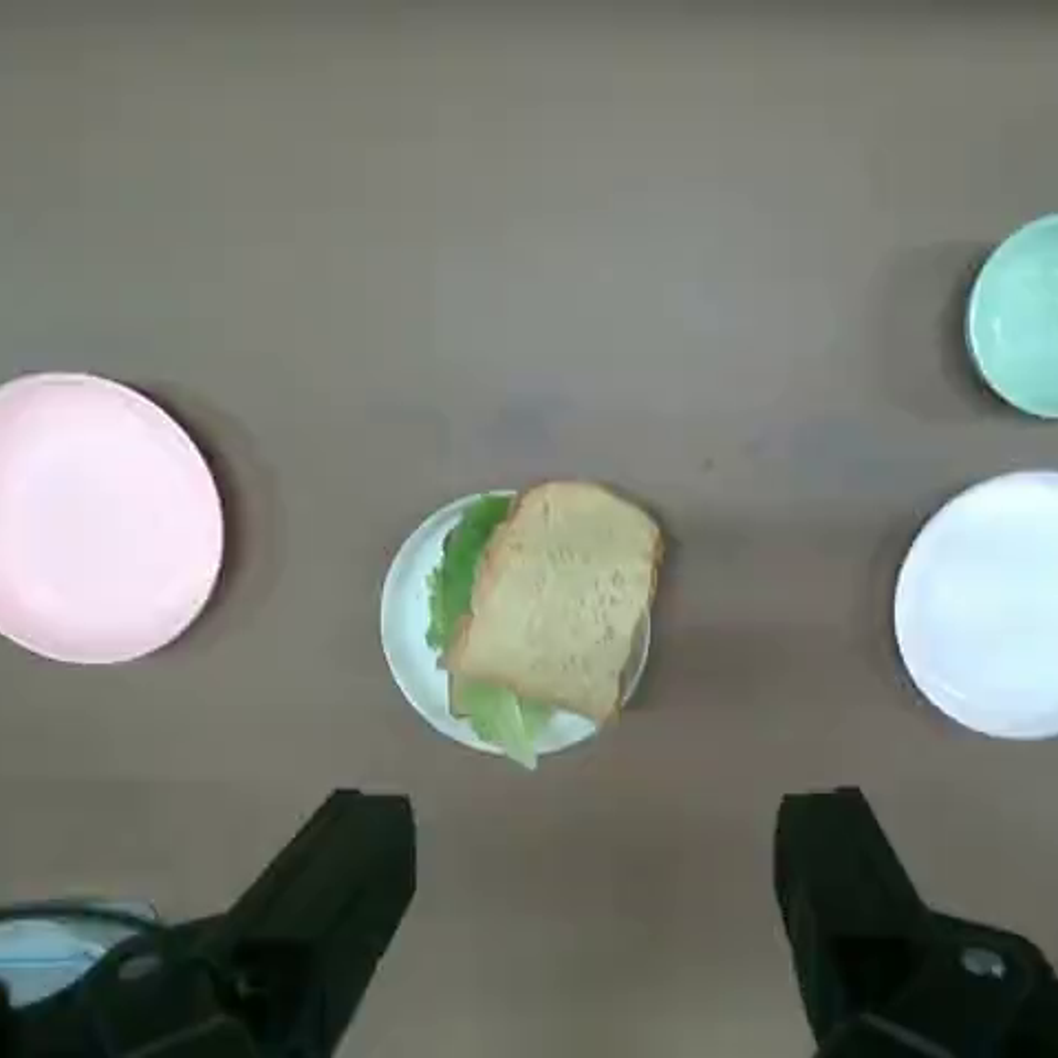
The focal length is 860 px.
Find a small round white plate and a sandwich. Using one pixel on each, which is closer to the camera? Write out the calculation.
Small round white plate: at (1032, 583), depth ≈ 58.5 cm
Sandwich: at (543, 585), depth ≈ 52.5 cm
Depths: 52.5 < 58.5
Closer: sandwich
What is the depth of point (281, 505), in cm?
59.5
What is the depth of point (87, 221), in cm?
56.9
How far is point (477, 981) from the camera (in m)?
0.647
